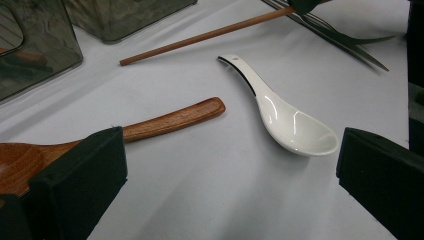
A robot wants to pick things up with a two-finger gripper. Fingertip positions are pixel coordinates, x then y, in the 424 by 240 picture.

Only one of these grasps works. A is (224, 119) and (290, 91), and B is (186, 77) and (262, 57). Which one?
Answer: A

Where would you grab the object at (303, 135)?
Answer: [[235, 103], [298, 106]]

